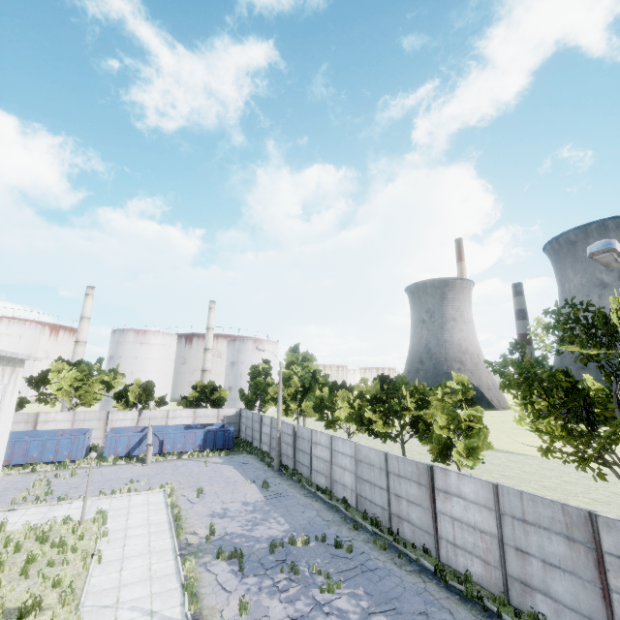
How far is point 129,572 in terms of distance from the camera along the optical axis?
11961 mm

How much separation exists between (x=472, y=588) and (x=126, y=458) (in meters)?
28.0

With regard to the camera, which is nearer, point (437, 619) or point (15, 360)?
point (437, 619)

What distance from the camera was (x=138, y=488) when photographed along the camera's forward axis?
827 inches

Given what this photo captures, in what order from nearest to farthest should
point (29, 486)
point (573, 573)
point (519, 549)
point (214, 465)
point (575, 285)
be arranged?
point (573, 573) < point (519, 549) < point (29, 486) < point (214, 465) < point (575, 285)

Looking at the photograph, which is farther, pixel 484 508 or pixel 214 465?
pixel 214 465

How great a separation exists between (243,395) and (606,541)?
37.8 meters

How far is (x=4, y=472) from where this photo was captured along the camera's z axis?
23.3 m

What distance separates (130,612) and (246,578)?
3824mm

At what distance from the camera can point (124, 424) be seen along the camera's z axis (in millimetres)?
34969

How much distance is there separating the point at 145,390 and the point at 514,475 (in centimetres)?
4005

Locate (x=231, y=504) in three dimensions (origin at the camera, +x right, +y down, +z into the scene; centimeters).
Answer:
(-477, 1173, 1872)

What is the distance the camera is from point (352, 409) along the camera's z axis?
2519cm

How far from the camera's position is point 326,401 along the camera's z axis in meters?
26.3

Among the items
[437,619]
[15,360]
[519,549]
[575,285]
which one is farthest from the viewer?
[575,285]

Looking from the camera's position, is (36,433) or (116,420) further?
(116,420)

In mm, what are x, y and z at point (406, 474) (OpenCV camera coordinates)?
(4679, 7970, 15047)

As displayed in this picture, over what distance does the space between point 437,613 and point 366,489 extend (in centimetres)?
750

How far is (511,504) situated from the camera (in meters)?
10.9

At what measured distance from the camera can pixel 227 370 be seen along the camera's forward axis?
7550cm

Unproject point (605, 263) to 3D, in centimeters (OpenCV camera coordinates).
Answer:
(654, -102, 685)

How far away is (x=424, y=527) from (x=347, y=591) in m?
4.76

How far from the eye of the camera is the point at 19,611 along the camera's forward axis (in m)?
9.48
